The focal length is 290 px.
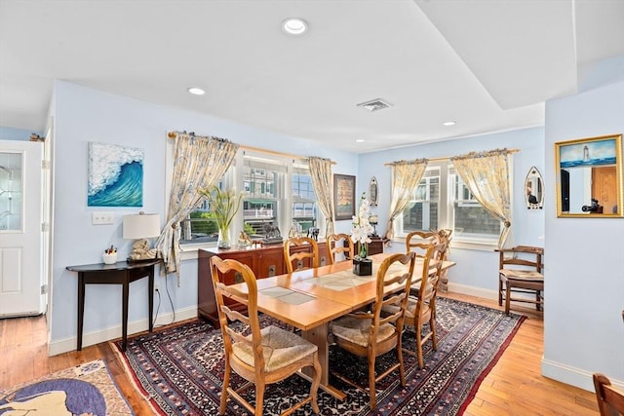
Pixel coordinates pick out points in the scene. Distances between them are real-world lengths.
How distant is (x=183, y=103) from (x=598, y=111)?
12.5 feet

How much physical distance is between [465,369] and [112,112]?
4.19m

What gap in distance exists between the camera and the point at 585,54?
210cm

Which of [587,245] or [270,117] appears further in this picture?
[270,117]

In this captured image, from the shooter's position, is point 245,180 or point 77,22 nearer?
point 77,22

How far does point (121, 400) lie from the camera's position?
6.86 feet

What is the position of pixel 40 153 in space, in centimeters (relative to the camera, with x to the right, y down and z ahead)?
(-344, -69, 371)

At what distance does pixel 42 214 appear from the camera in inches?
147

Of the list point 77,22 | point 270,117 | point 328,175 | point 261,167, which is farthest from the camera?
point 328,175

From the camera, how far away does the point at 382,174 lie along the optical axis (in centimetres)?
580

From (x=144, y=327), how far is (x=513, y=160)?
5301mm

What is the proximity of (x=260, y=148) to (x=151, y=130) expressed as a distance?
1.47 m

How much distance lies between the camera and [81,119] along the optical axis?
2.87 m

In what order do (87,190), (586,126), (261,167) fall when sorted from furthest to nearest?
1. (261,167)
2. (87,190)
3. (586,126)

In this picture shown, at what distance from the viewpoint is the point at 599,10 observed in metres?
1.66

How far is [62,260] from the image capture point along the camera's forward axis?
9.14 feet

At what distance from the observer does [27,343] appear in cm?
297

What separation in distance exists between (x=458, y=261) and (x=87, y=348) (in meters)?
5.01

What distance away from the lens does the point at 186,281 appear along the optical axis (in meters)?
3.62

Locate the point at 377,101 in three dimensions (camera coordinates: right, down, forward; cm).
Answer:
(71, -114, 314)

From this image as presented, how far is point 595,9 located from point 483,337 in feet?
9.55

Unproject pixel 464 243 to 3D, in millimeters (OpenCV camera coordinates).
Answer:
(2458, 566, 4715)
